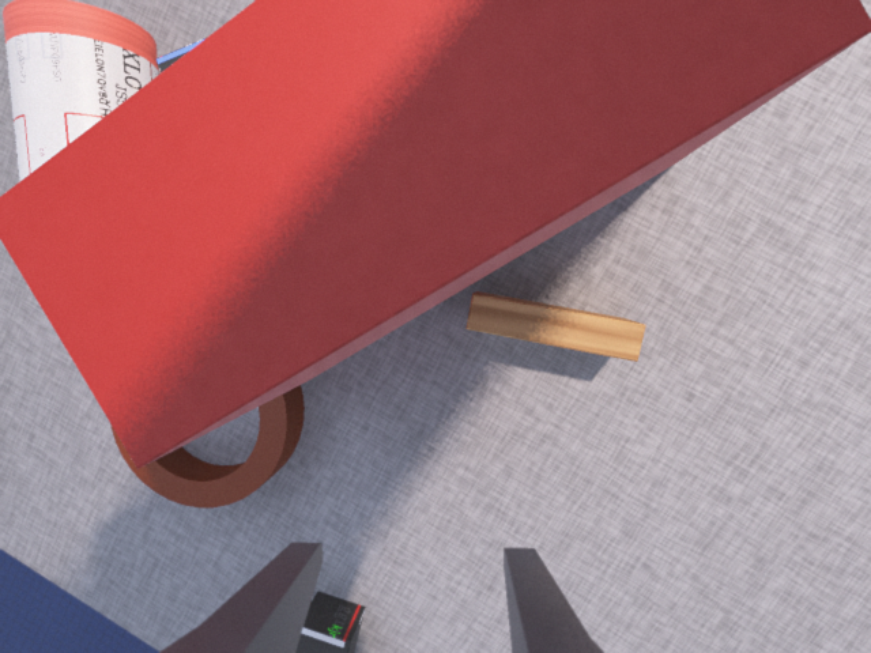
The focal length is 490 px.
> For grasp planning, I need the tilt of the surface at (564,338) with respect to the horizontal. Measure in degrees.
1
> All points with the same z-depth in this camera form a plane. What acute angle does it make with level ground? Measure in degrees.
10
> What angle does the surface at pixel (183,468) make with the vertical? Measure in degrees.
0
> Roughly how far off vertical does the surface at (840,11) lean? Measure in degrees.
90
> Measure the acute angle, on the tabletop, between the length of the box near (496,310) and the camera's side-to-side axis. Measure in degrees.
10
